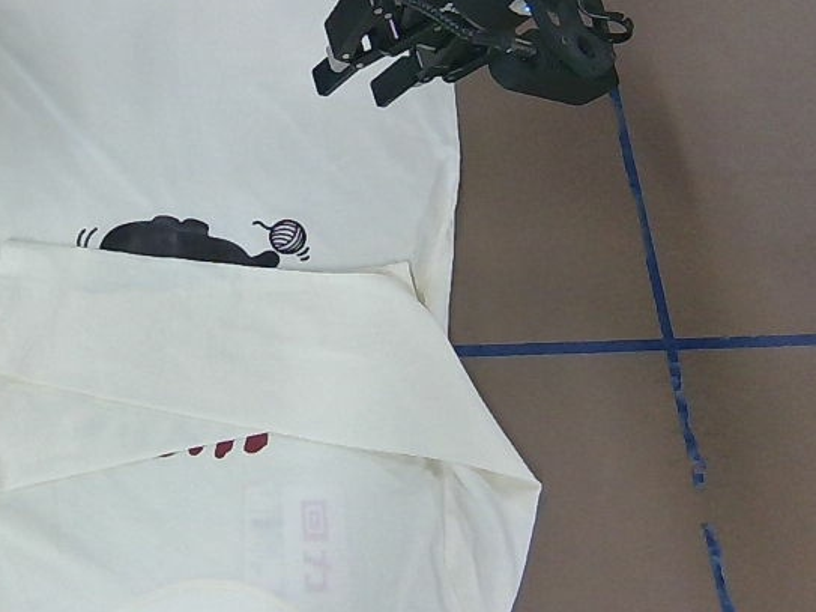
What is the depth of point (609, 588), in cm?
77.5
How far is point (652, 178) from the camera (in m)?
0.924
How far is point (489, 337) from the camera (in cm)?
85.1
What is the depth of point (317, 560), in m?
0.773
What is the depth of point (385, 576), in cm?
77.0
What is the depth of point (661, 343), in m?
0.855
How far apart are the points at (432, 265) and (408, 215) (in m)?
0.050
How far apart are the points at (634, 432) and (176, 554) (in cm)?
37.2
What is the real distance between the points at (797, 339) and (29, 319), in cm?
63.5
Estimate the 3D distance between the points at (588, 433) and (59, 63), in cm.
55.3
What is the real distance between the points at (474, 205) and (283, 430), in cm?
26.5
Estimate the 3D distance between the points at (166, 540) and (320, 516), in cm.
11.8
